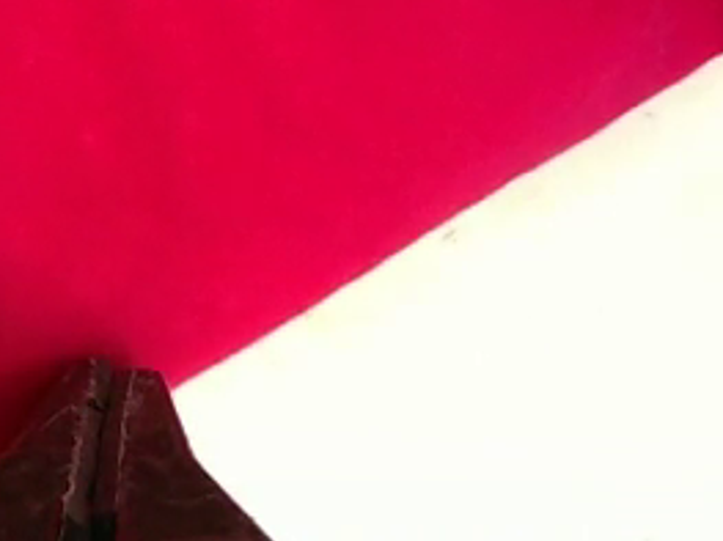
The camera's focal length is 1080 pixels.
Query: Depth estimate for the surface at <383, 451>, please. Measure in centimetres. Answer in JSON.
Result: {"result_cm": 21.1}
Query: Find the distance between the surface at <430, 119> and the surface at <298, 135>. Measure in centimetres. Answer in JSON.
Result: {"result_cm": 2.6}
Query: Is the surface at <430, 119> at less than 7.4 cm from the camera? Answer in JSON.
Result: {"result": false}
Query: Determine the distance from the surface at <141, 166> to the surface at <553, 141>. Measure in centimetres. Answer in JSON.
Result: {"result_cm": 8.8}
